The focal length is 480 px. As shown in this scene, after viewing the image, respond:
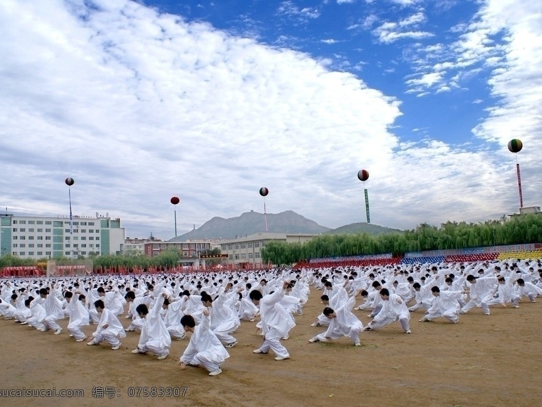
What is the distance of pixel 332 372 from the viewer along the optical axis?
250 inches

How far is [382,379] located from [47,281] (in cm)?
2562

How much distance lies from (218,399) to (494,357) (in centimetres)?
407

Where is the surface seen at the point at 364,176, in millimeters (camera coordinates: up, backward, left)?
(2084, -37500, -7352)

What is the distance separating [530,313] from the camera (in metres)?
11.1

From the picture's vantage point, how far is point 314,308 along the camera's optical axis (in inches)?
572

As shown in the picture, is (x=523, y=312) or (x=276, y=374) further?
(x=523, y=312)

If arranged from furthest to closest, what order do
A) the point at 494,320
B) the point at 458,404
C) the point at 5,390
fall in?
the point at 494,320
the point at 5,390
the point at 458,404

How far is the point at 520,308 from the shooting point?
12027 millimetres

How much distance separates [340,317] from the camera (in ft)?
26.6

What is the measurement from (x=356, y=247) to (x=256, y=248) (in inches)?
1069

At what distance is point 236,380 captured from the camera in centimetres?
606

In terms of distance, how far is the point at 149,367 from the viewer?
7.05 metres

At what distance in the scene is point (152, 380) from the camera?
6284 millimetres

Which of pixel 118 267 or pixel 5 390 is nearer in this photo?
pixel 5 390

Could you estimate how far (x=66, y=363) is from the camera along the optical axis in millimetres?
7494

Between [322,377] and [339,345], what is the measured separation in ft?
6.74

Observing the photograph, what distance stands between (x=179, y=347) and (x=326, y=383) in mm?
3625

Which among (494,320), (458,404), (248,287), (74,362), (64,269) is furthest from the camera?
(64,269)

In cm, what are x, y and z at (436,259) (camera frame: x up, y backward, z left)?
(-402, -3423, -1179)

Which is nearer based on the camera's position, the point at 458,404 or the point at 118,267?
the point at 458,404

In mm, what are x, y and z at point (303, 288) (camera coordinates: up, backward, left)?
(-2680, -14997, -1014)

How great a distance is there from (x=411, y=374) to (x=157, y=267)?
51102 millimetres
